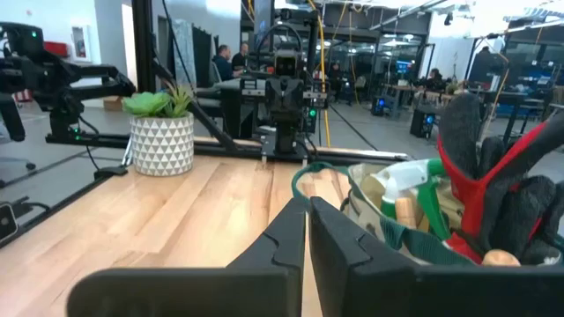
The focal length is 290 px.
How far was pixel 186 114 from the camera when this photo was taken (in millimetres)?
632

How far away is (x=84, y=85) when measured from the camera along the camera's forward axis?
81.5cm

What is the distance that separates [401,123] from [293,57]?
19.083ft

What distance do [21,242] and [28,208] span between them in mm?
62

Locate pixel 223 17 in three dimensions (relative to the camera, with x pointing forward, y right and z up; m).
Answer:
(5.310, -1.050, 2.677)

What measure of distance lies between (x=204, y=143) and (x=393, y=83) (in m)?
5.993

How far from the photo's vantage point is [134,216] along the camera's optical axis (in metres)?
0.456

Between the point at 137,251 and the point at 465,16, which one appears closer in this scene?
the point at 137,251

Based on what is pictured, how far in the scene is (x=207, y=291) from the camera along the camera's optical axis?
0.034 m

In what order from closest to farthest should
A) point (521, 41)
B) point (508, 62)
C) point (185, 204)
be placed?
point (185, 204) < point (508, 62) < point (521, 41)

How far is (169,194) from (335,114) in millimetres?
5758

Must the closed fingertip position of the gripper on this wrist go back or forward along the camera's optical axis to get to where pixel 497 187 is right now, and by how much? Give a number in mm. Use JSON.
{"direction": "forward", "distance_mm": 87}

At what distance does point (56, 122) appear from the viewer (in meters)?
0.746

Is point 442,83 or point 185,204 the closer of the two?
point 185,204

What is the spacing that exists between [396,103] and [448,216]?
21.252 ft

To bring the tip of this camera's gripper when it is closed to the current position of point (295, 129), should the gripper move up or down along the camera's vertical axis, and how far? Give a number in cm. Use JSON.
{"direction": "up", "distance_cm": 9.8}

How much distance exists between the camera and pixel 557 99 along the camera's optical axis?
15.835ft

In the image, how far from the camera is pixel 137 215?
0.459m

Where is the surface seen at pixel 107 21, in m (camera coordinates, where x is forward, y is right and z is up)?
(4.989, -3.049, 2.450)

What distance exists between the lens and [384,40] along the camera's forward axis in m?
5.775

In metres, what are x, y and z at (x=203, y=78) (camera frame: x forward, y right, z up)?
(5.369, -1.441, 1.533)

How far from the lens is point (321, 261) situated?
83 millimetres

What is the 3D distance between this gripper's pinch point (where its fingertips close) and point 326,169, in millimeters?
643

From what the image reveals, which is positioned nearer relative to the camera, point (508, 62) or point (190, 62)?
point (508, 62)

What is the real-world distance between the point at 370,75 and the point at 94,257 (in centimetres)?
652.2

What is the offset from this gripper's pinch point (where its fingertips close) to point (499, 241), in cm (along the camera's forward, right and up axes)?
(8.9, 14.4, -3.9)

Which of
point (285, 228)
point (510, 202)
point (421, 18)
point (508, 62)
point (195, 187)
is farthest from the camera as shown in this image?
point (421, 18)
